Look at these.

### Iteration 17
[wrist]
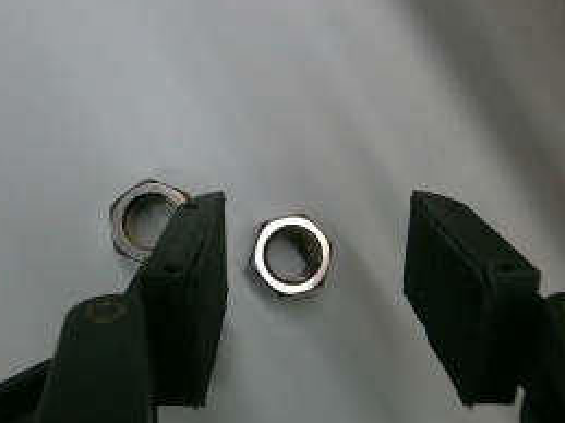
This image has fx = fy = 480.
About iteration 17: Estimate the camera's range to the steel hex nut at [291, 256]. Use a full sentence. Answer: The depth of the steel hex nut at [291, 256] is 0.136 m.
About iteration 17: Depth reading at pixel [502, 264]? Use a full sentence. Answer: The distance between the lens and pixel [502, 264] is 0.072 m.

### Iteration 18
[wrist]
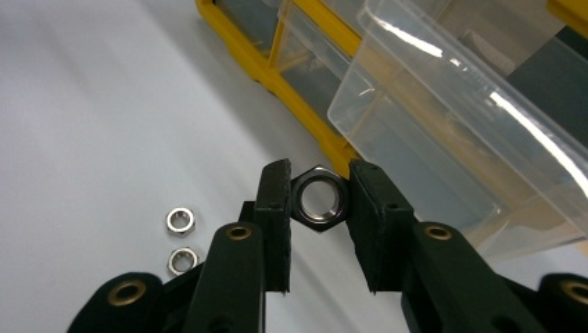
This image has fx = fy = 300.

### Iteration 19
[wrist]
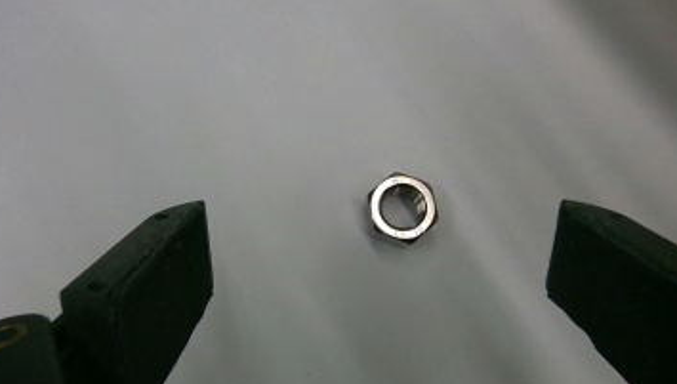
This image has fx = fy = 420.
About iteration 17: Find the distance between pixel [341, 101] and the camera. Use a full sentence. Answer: Pixel [341, 101] has a depth from the camera of 0.145 m.
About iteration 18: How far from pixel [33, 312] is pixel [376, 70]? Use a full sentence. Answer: In the real scene, pixel [376, 70] and pixel [33, 312] are separated by 0.252 m, point to point.
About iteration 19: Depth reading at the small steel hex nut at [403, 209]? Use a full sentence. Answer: The range from the camera to the small steel hex nut at [403, 209] is 0.140 m.
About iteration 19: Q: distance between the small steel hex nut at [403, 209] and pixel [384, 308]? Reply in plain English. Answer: Straight-line distance, the small steel hex nut at [403, 209] to pixel [384, 308]: 0.033 m.
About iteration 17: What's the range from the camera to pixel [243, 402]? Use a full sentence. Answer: The camera is separated from pixel [243, 402] by 0.127 m.
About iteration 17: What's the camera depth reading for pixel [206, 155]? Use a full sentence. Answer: From where the picture was taken, pixel [206, 155] is about 0.136 m away.
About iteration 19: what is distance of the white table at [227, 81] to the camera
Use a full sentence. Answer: From the lens, the white table at [227, 81] is about 0.152 m away.
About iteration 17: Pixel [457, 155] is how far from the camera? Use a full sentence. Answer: The range from the camera to pixel [457, 155] is 0.148 m.
